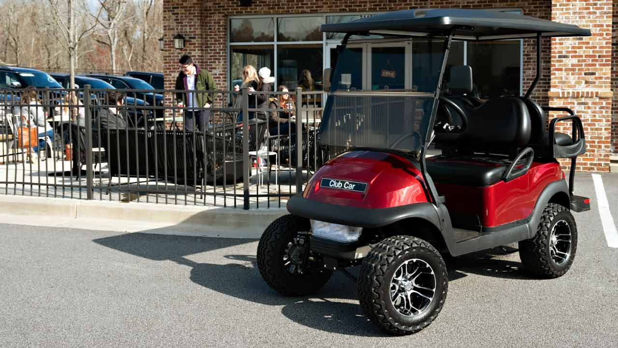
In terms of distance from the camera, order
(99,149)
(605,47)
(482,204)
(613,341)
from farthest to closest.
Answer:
(605,47) → (99,149) → (482,204) → (613,341)

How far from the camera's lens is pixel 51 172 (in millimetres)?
12086

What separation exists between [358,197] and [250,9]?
12.1 m

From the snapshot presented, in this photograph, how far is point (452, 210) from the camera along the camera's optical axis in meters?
5.72

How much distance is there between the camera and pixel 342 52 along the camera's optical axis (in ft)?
18.8

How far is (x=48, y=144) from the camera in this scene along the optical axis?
13.6m

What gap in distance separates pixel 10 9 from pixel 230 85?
30764mm

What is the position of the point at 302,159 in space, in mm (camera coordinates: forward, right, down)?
(8938, -78, -177)

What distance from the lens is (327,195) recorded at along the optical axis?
5070mm

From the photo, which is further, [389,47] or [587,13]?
[587,13]

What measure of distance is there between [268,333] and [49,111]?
11.1 metres

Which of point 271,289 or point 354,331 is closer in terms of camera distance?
point 354,331

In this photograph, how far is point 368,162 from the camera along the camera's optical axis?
5102 mm

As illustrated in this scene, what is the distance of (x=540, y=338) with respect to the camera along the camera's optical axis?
15.4 feet

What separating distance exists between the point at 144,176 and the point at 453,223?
504cm

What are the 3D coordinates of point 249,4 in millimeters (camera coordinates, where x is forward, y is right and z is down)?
(16234, -1291, -3694)

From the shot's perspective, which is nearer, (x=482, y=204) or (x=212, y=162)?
(x=482, y=204)

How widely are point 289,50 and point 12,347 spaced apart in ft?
41.5

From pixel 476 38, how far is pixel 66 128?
286 inches

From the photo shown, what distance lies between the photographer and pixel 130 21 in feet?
141

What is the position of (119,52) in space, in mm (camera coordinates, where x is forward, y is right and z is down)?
(48438, -12342, -7877)

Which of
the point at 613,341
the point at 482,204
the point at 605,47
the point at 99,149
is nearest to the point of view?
the point at 613,341

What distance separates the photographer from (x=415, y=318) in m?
4.77
